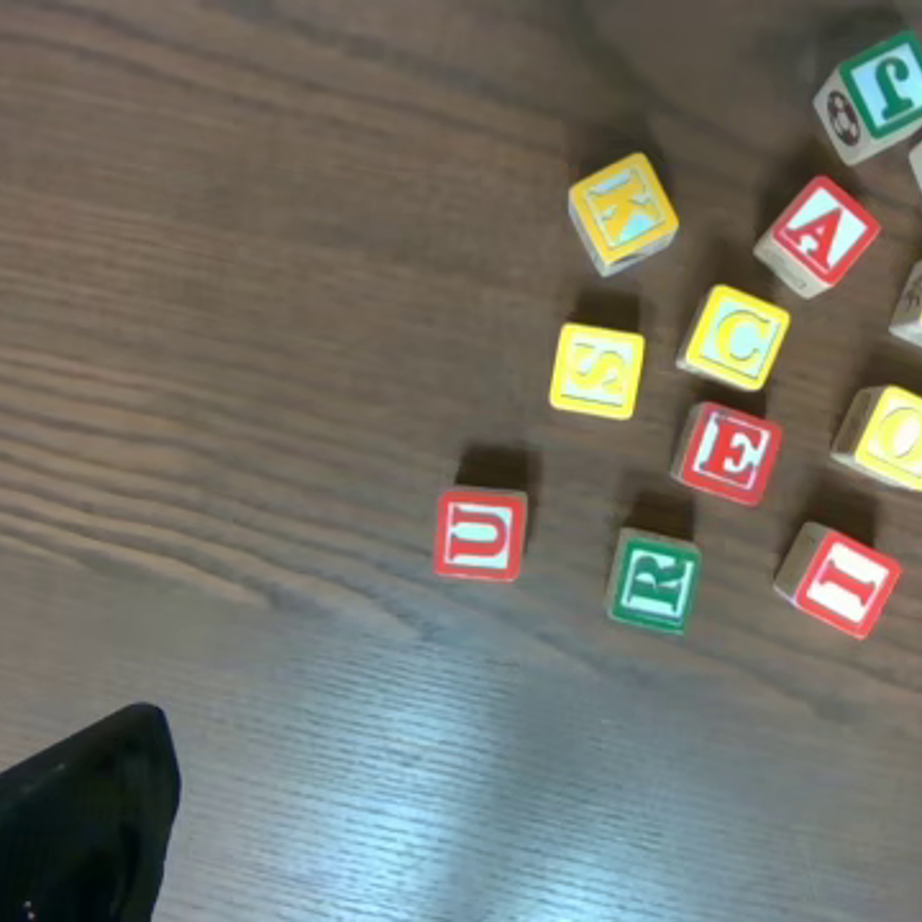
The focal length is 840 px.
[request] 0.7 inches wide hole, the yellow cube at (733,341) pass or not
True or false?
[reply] False.
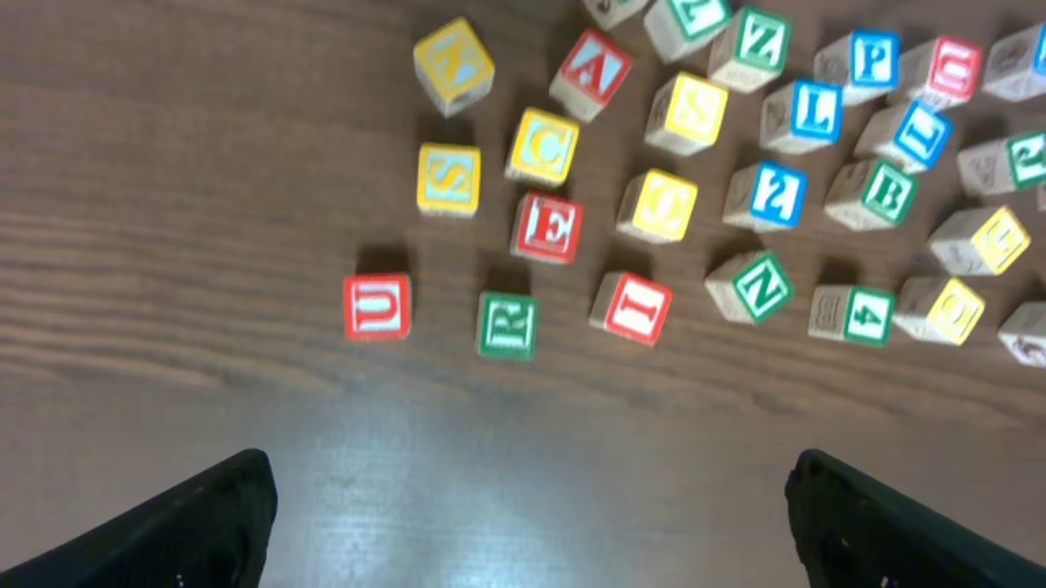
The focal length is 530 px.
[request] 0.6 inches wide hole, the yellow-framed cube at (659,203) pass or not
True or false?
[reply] False.
